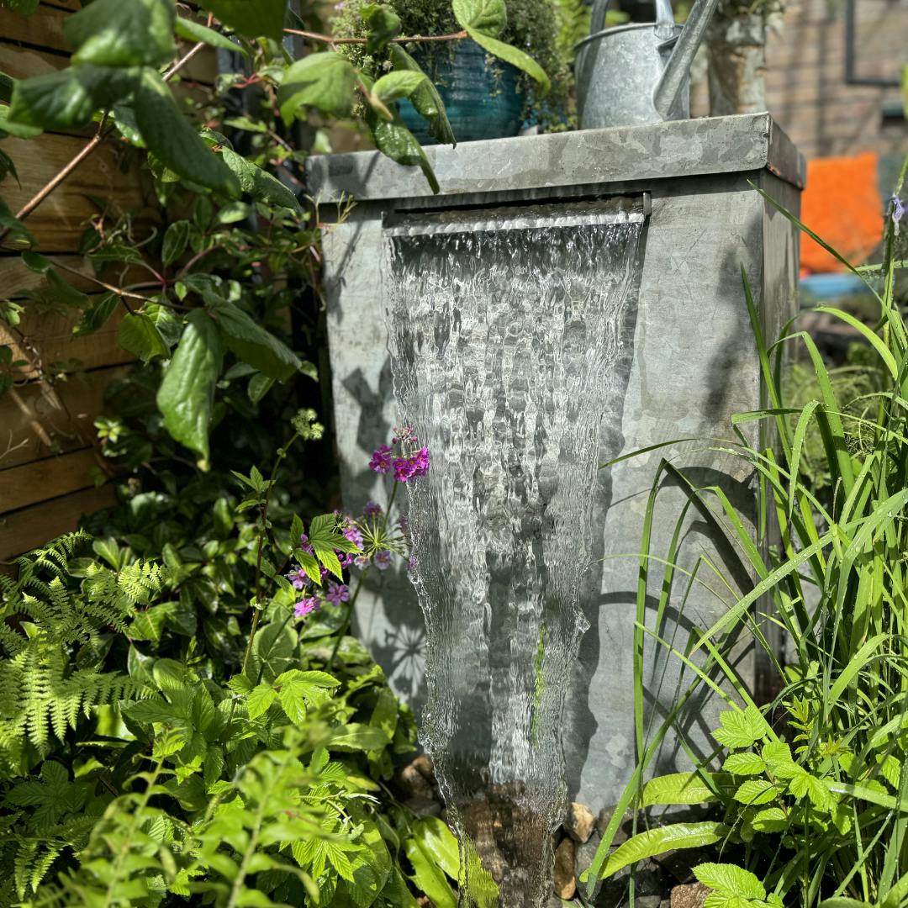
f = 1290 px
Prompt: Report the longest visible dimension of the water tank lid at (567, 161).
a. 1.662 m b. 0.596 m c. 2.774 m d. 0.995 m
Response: b.

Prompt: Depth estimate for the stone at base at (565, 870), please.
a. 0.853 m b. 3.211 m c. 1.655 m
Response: c.

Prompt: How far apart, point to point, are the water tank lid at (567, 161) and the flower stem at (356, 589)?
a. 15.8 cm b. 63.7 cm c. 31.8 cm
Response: b.

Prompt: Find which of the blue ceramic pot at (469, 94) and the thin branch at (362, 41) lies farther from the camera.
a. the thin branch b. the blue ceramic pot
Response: b.

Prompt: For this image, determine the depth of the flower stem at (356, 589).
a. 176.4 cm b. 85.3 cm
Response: a.

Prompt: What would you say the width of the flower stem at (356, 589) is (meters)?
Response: 0.005 m.

